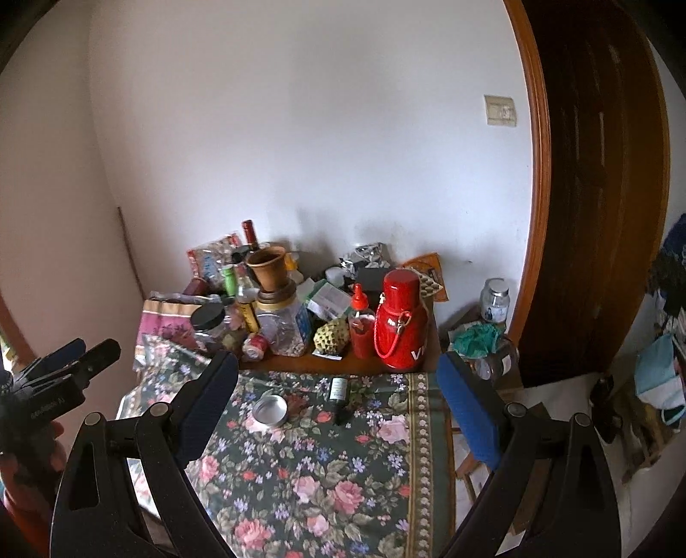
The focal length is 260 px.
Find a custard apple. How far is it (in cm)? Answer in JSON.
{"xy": [330, 336], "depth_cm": 56.5}
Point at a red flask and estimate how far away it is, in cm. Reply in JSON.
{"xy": [401, 322], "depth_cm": 44.7}
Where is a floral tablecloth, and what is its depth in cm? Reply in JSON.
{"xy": [325, 472], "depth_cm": 34.7}
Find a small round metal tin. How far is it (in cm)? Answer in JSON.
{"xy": [270, 410], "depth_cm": 47.4}
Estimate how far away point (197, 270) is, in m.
0.87
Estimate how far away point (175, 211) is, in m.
0.79
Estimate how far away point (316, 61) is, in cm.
51.2
